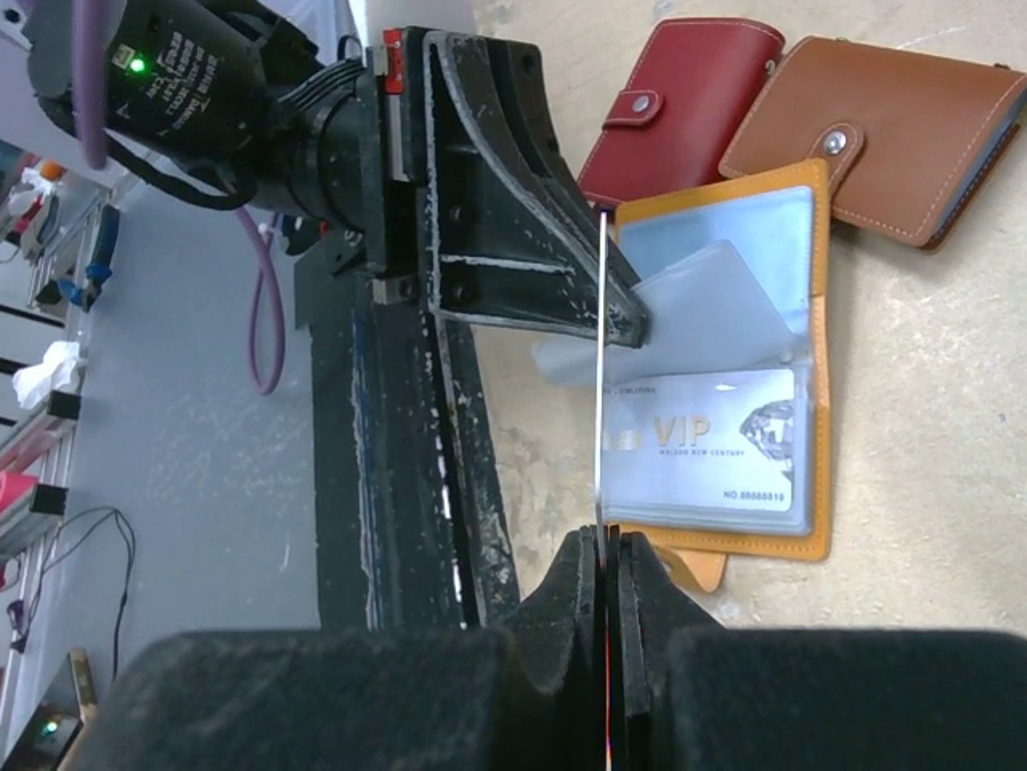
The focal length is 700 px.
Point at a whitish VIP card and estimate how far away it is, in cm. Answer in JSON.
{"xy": [698, 429], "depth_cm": 28.5}
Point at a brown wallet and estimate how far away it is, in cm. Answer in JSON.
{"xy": [910, 116], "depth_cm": 26.8}
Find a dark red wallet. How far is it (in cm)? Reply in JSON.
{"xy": [708, 57], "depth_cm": 33.6}
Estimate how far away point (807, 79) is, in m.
0.302
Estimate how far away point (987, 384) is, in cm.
24.6
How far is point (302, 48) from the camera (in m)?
0.324
